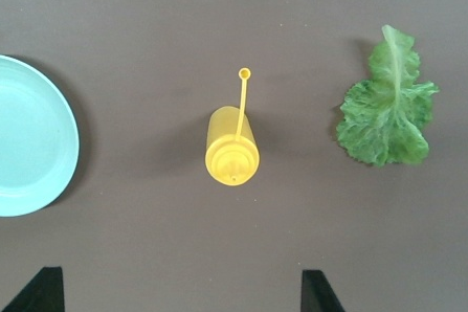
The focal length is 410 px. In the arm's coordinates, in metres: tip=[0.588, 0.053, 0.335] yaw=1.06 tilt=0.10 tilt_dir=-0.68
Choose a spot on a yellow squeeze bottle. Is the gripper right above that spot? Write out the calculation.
Yellow squeeze bottle: at (232, 153)
Going straight down, the gripper lands at: (204, 131)
Gap right in the picture ~ 0.027 m
Gap up in the picture ~ 0.003 m
Picture right, in the arm's axes = (cos(yaw), sin(yaw)) = (cos(1.06), sin(1.06)) = (0.489, 0.872)
Picture up, in the arm's axes = (-sin(yaw), cos(yaw)) = (-0.872, 0.489)
Move = gap right * picture right + gap up * picture up = 0.027 * (0.489, 0.872) + 0.003 * (-0.872, 0.489) = (0.011, 0.025) m
Target = tip + move = (0.588, 0.053) + (0.011, 0.025) = (0.599, 0.078) m
Distance to move = sqrt(0.011**2 + 0.025**2) = 0.027 m
Lined up (within 0.02 m)? 0.027 >= 0.02, so no
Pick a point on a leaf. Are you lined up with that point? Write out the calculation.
Leaf: at (385, 108)
Going straight down, the gripper lands at: (204, 131)
Gap right in the picture ~ 0.210 m
Gap up in the picture ~ 0.019 m
Picture right, in the arm's axes = (cos(yaw), sin(yaw)) = (cos(1.06), sin(1.06)) = (0.489, 0.872)
Picture up, in the arm's axes = (-sin(yaw), cos(yaw)) = (-0.872, 0.489)
Move = gap right * picture right + gap up * picture up = 0.210 * (0.489, 0.872) + 0.019 * (-0.872, 0.489) = (0.086, 0.192) m
Target = tip + move = (0.588, 0.053) + (0.086, 0.192) = (0.674, 0.245) m
Distance to move = sqrt(0.086**2 + 0.192**2) = 0.210 m
Lined up (within 0.02 m)? 0.210 >= 0.02, so no
